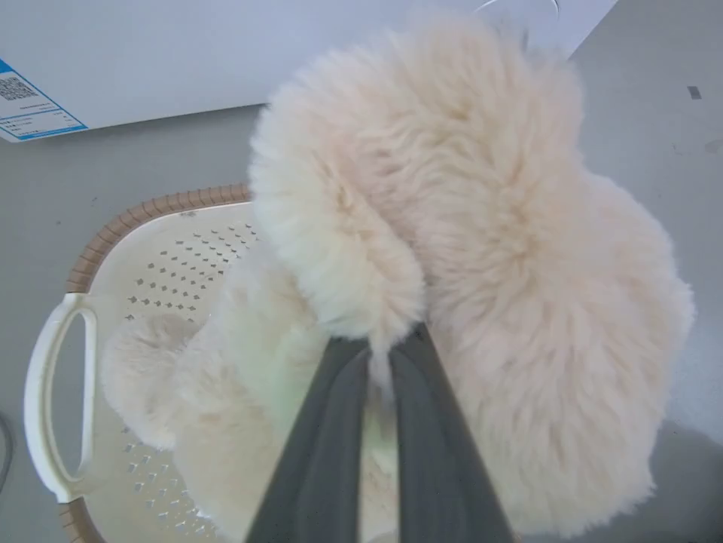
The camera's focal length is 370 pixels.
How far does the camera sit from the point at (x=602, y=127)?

Roughly 17 inches.

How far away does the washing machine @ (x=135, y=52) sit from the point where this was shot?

Roughly 12 inches.

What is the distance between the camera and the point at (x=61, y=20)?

Roughly 10 inches.

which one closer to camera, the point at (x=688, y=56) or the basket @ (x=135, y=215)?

The basket @ (x=135, y=215).

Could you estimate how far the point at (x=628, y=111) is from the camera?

Roughly 18 inches.

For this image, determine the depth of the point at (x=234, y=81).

Roughly 14 inches.

